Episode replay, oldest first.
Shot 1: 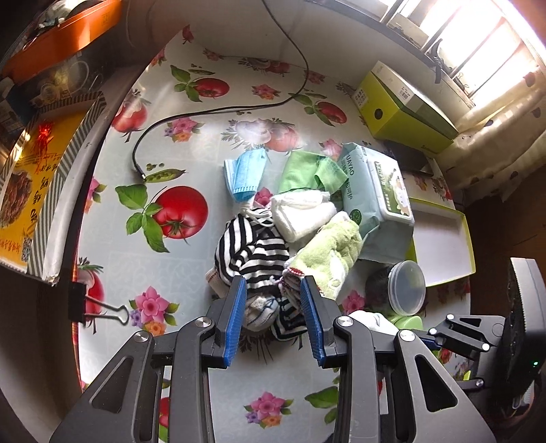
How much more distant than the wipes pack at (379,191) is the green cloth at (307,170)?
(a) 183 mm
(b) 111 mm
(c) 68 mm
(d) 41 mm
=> (d) 41 mm
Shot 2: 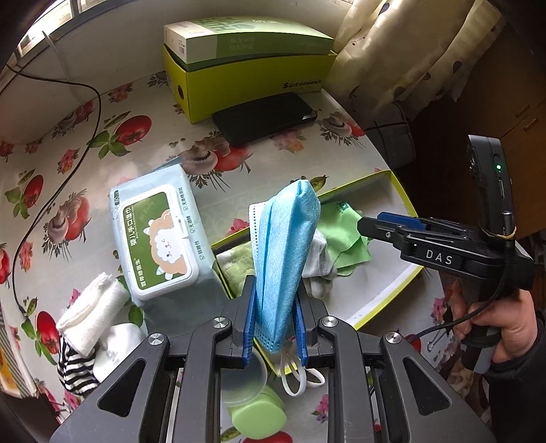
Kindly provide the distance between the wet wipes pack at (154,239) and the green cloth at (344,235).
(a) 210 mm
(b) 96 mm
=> (a) 210 mm
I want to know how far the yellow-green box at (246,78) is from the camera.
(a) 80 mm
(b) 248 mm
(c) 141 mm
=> (b) 248 mm
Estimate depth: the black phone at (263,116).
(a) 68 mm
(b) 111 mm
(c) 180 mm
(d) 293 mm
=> (d) 293 mm
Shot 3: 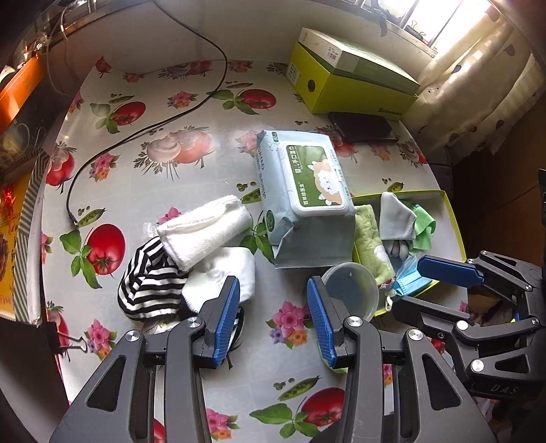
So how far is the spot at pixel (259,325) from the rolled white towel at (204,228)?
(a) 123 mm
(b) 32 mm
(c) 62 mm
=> (a) 123 mm
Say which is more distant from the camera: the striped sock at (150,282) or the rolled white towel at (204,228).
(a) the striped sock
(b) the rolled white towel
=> (b) the rolled white towel
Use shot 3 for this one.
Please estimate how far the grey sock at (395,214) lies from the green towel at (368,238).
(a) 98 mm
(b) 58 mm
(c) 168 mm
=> (b) 58 mm
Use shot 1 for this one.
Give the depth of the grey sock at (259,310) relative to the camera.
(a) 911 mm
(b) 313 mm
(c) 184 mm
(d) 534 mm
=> (c) 184 mm
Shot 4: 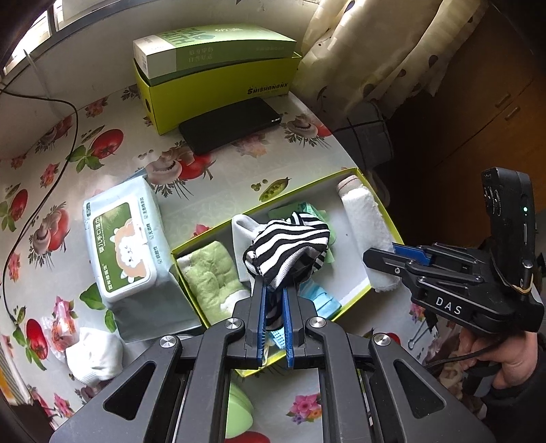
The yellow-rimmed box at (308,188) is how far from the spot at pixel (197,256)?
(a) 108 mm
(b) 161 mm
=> (b) 161 mm
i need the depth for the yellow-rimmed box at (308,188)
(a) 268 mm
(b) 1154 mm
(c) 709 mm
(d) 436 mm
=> (a) 268 mm
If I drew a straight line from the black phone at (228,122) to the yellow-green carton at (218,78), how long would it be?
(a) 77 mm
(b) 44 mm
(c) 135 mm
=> (a) 77 mm
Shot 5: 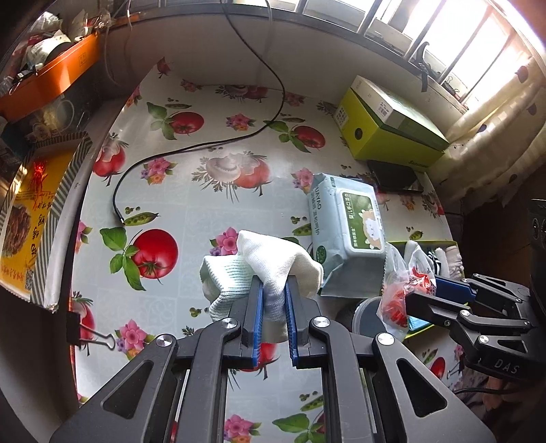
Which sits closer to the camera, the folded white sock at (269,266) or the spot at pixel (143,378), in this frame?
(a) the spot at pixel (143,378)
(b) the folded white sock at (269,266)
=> (a) the spot at pixel (143,378)
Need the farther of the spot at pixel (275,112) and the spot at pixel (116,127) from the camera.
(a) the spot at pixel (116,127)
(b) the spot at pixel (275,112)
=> (b) the spot at pixel (275,112)
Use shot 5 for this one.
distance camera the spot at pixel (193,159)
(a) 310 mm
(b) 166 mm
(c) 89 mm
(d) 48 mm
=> (a) 310 mm
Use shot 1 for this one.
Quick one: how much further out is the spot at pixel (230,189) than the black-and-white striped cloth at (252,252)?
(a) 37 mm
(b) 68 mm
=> (a) 37 mm
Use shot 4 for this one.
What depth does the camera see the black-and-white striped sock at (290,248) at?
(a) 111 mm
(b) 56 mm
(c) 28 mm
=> (a) 111 mm
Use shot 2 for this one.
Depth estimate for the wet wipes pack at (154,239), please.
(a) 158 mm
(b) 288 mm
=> (a) 158 mm
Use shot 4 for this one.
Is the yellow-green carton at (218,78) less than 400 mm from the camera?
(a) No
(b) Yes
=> (b) Yes
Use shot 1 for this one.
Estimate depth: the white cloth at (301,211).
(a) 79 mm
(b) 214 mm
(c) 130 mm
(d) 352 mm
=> (b) 214 mm
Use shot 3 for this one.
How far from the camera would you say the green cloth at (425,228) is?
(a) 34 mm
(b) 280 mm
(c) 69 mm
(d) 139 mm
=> (b) 280 mm
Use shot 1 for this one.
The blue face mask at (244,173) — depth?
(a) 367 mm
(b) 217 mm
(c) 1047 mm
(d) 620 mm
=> (b) 217 mm
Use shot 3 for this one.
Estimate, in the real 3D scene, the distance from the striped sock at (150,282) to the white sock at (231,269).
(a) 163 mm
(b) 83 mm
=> (b) 83 mm
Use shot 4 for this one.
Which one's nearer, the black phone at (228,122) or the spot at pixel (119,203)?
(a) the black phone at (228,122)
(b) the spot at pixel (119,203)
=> (b) the spot at pixel (119,203)
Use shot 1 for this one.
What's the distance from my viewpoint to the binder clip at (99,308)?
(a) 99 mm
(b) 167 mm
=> (b) 167 mm
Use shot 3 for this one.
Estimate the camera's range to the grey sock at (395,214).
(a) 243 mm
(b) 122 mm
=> (a) 243 mm
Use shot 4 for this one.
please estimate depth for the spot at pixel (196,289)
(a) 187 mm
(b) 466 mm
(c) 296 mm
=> (a) 187 mm
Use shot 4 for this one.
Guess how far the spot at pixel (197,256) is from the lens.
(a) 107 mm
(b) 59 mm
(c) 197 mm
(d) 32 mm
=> (c) 197 mm
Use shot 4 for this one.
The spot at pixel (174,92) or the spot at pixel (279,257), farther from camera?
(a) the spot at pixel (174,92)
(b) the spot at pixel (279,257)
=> (a) the spot at pixel (174,92)
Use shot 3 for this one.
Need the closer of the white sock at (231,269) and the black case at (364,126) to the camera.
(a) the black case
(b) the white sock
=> (b) the white sock
